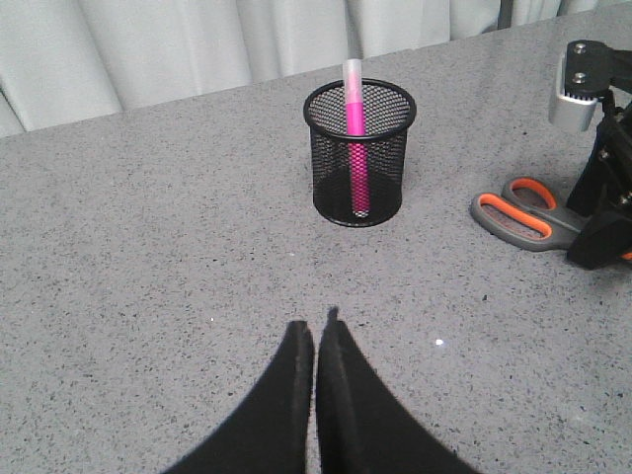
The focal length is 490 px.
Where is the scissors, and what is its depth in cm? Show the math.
Pixel: (525, 216)
Opposite edges: (496, 194), (570, 243)
Apparent size = √((570 − 496)² + (243 − 194)²) = 89 px
Actual size ≈ 7.0 cm
Distance from the camera = focal length × actual size / apparent size = 490 × 7.0 / 89 = 38.5 cm
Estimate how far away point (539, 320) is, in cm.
34.6
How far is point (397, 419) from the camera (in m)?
0.074
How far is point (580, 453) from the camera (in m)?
0.282
